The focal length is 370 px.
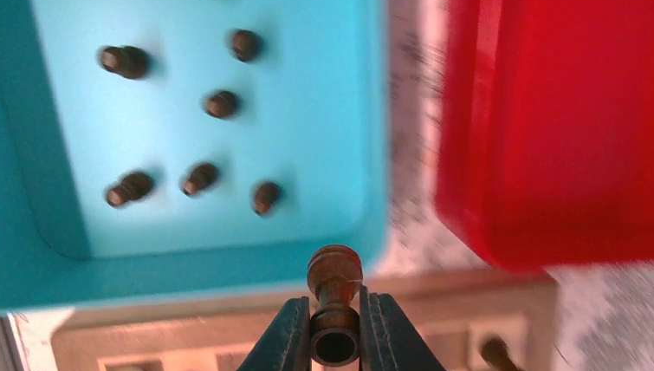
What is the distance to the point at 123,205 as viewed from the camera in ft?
0.59

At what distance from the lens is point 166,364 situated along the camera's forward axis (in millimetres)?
205

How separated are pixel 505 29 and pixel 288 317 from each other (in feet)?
0.64

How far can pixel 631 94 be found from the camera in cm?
21.2

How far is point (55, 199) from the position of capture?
0.20 m

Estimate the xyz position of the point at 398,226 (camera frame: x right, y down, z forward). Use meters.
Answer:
(0.043, 0.025, 0.224)

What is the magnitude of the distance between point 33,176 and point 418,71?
21.5 centimetres

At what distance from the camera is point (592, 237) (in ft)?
0.73

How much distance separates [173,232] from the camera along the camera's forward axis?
0.21 m

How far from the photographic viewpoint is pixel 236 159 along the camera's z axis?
0.673 ft

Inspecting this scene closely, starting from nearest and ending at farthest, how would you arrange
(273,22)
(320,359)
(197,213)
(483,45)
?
(320,359), (483,45), (273,22), (197,213)

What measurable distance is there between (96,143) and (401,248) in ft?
0.59

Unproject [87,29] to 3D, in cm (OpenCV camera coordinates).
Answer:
(-11.9, -7.7, 18.4)

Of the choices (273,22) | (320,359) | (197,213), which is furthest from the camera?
(197,213)

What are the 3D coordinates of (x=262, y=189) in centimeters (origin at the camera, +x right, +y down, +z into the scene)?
(-3.5, 0.2, 20.2)

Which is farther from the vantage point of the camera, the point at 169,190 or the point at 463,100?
the point at 169,190

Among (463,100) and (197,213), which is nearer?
(463,100)

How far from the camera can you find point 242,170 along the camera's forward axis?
20.7 centimetres

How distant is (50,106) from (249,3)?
11.5 centimetres

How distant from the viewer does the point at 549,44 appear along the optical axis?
202mm

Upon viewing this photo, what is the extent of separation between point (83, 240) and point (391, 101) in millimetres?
189

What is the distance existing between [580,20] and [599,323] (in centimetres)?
20.1

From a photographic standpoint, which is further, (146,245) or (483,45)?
(146,245)
